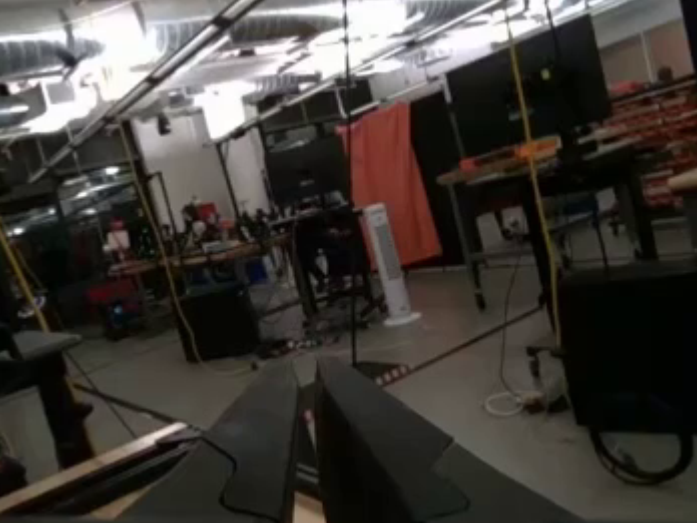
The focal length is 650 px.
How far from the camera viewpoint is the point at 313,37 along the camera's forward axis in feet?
17.92

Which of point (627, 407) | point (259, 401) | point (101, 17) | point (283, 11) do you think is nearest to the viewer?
point (259, 401)

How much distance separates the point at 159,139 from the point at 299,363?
2425mm

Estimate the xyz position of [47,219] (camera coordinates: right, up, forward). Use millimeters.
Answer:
(-2487, 351, 5072)

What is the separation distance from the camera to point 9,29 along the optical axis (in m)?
3.98

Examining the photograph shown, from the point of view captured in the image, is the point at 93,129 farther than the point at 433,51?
No

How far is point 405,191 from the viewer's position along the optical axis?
18.567ft

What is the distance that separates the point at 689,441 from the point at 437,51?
444.4 centimetres

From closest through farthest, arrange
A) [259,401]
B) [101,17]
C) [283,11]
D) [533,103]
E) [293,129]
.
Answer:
[259,401] < [533,103] < [101,17] < [283,11] < [293,129]

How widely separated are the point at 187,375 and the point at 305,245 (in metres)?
1.26

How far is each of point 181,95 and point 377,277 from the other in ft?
7.51

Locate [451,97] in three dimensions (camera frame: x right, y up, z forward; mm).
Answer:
(456, 754, 3128)

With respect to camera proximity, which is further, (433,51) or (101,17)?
(433,51)

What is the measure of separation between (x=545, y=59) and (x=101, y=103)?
12.583 feet

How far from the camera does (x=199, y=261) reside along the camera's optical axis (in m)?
4.95

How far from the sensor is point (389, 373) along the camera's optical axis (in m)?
3.61

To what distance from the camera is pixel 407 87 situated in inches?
227.20

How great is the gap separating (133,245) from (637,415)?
406.9 cm

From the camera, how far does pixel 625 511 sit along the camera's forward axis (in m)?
1.93

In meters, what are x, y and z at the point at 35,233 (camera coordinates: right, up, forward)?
(-2.580, 0.235, 5.042)

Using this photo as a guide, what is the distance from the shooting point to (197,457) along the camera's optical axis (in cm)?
7.0

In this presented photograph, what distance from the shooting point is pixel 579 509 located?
6.503ft

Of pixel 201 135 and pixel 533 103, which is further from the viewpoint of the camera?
pixel 201 135
